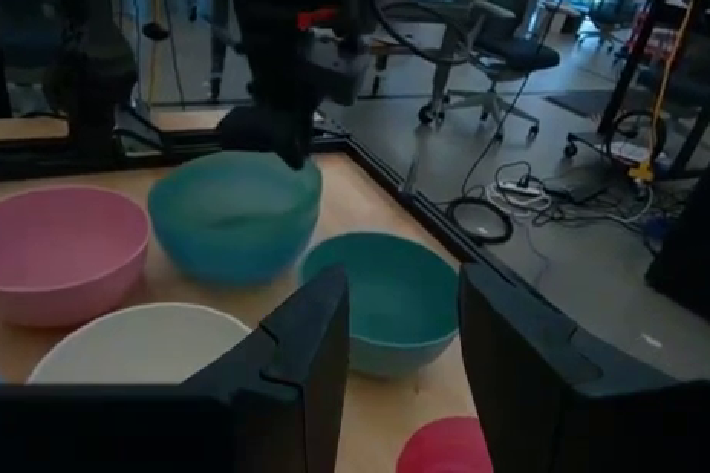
I need to move sideways to line up with the teal bowl at column 400, row 276, and the move is 1.6 in right.
The teal bowl at column 400, row 276 has a depth from the camera of 19.5 in.
